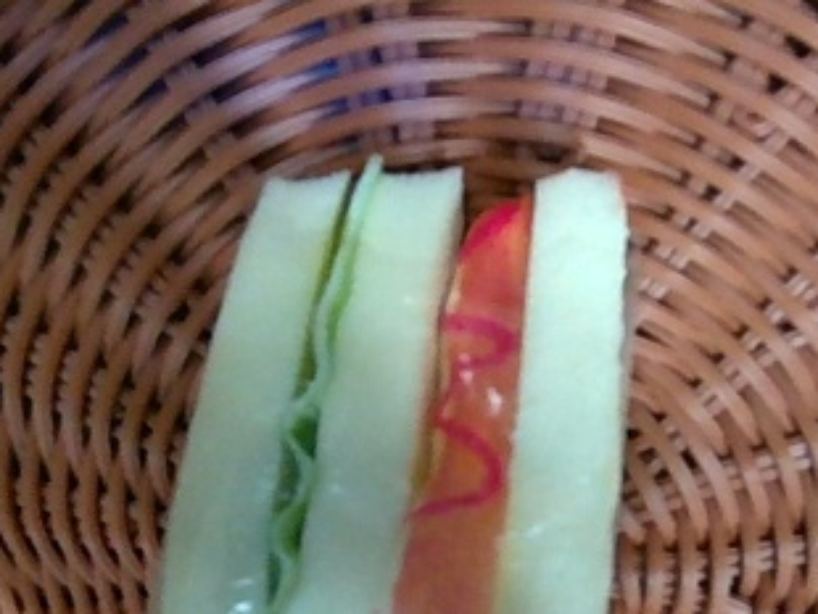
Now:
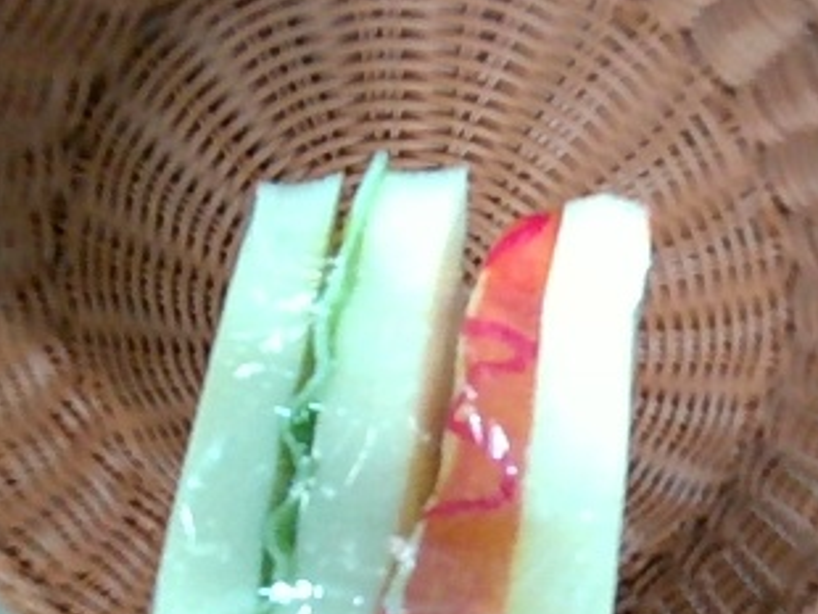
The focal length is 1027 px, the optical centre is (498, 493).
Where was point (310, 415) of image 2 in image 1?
moved
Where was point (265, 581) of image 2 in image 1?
moved
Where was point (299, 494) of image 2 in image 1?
moved
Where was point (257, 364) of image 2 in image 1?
moved
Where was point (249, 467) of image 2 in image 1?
moved
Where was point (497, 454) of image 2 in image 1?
moved
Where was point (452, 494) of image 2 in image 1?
moved
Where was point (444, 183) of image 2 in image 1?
moved
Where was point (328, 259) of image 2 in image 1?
moved
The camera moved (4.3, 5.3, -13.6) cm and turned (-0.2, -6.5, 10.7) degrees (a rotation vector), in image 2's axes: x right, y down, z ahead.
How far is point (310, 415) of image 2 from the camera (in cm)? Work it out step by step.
In image 1: it moved, so can't triangulate
Depth by eye ≈ 11.6 cm
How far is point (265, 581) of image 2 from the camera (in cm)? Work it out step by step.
In image 1: it moved, so can't triangulate
Depth by eye ≈ 11.1 cm
